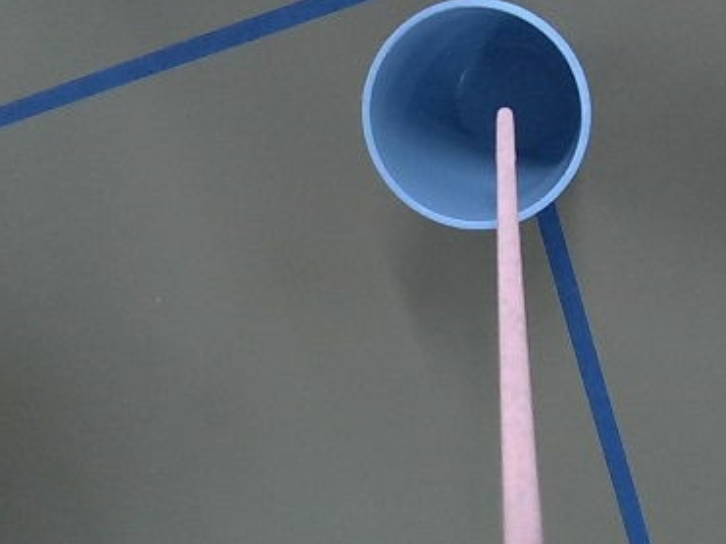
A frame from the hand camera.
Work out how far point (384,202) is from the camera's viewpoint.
approx. 43.2 cm
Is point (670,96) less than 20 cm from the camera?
nope
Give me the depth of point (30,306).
approx. 50.7 cm
